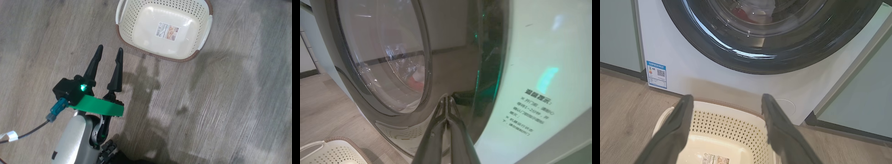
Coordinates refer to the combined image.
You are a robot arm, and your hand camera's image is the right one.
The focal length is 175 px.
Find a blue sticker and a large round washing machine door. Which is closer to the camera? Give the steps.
Blue sticker: at (655, 74), depth: about 61.8 cm
Large round washing machine door: at (754, 63), depth: about 46.6 cm
Depths: 46.6 < 61.8
Closer to the camera: large round washing machine door
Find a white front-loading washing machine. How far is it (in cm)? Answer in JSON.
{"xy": [677, 76], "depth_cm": 60.4}
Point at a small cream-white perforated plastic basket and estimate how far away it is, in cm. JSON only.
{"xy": [727, 126], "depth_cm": 55.3}
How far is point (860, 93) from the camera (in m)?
0.535
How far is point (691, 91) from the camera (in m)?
0.643
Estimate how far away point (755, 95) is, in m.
0.602
